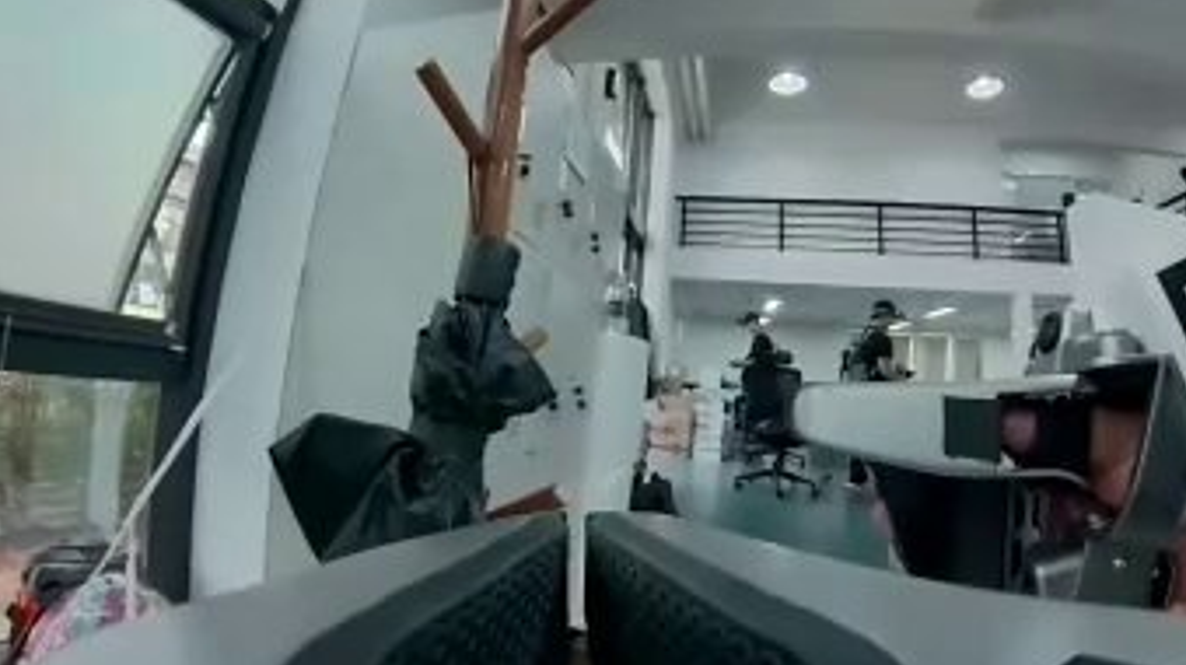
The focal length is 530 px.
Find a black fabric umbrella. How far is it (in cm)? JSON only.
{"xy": [362, 484], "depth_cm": 26.0}
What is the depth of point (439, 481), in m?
0.28
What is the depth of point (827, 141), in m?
6.20
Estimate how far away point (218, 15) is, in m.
1.06
